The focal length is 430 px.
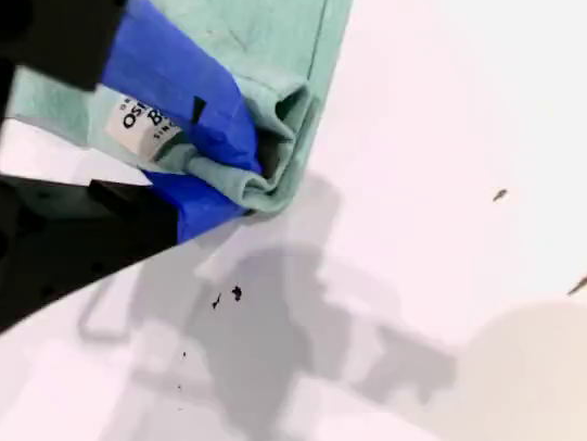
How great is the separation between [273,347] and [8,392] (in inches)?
5.47

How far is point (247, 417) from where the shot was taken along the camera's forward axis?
95 millimetres

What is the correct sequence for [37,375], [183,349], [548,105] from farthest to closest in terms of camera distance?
[37,375] → [183,349] → [548,105]

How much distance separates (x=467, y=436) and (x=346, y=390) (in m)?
0.022

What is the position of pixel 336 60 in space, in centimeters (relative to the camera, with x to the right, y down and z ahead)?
(0.9, -3.2, 8.7)

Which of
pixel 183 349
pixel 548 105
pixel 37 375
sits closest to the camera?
pixel 548 105

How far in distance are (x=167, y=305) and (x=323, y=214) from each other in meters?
0.053

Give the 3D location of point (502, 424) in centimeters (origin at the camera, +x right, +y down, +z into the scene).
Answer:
(3.2, 3.1, 6.6)

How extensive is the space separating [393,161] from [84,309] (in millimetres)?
112

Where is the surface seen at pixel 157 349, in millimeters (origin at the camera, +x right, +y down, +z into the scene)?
(-37, 35, 114)

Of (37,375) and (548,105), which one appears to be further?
(37,375)

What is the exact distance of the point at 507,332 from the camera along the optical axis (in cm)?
6.6

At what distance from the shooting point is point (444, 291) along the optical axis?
0.236 ft

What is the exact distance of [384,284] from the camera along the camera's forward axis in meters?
0.078

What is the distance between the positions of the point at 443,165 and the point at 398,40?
2.5 centimetres

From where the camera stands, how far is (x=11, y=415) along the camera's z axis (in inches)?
6.40

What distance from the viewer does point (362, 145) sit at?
0.082m

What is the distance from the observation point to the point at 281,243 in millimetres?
92

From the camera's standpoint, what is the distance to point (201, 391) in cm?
10.3

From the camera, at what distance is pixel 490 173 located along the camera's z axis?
6.9cm

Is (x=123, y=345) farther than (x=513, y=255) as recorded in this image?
Yes

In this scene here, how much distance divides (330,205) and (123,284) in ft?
0.240

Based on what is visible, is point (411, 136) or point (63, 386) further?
point (63, 386)
